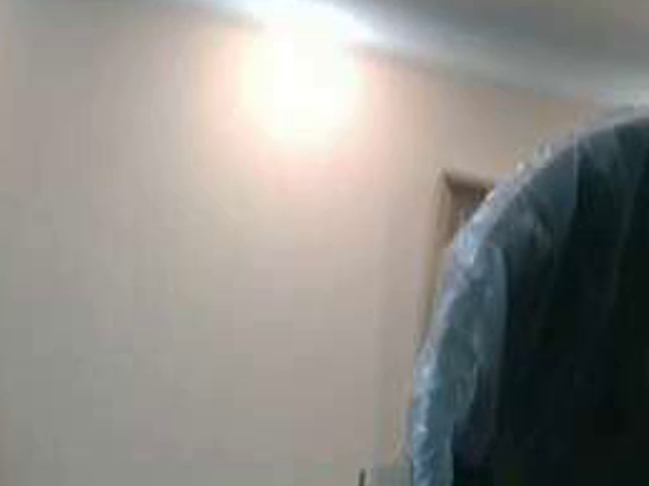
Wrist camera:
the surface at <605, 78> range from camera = 2.6 meters
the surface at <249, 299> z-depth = 2.5 meters
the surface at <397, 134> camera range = 2.6 meters
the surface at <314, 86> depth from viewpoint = 2.6 meters
